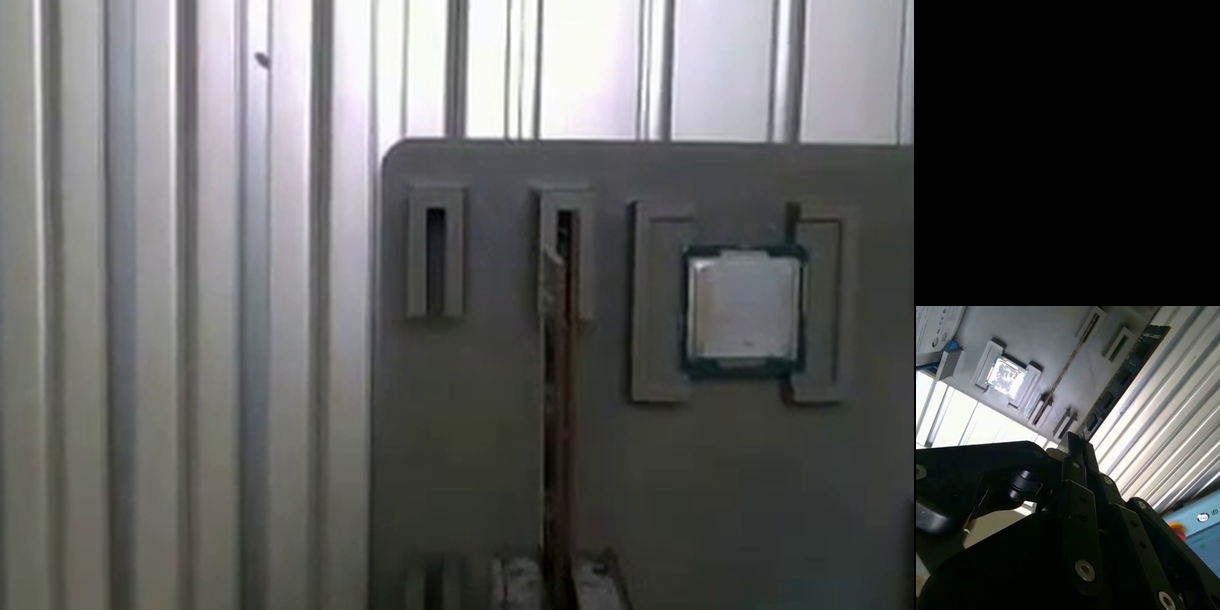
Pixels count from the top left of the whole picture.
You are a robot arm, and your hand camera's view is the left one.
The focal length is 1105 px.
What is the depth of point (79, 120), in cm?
32.4
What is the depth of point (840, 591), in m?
0.336
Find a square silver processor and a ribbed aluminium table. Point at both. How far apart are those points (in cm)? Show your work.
Square silver processor: at (742, 310), depth ≈ 31.5 cm
Ribbed aluminium table: at (85, 299), depth ≈ 32.9 cm
Difference across the image ≈ 19.3 cm
Depth difference = 32.9 - 31.5 = 1.4 cm
Straight-line distance = sqrt(difference across the image^2 + depth difference^2) = sqrt(19.3^2 + 1.4^2) = 19.4 cm
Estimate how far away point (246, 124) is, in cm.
32.6
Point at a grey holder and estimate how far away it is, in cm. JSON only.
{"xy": [472, 438], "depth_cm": 32.8}
